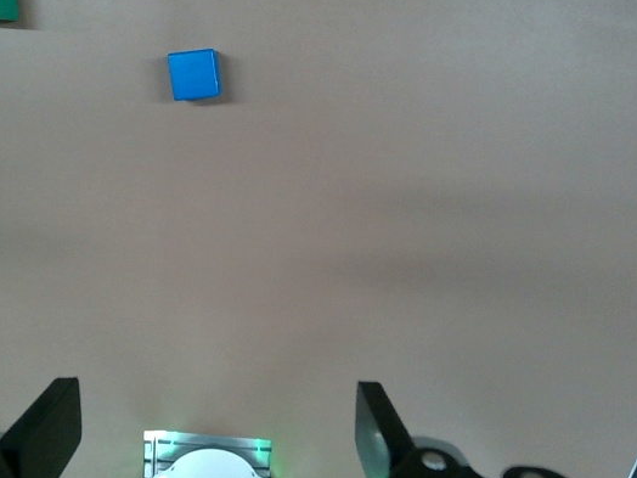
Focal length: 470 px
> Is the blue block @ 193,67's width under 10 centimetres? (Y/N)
Y
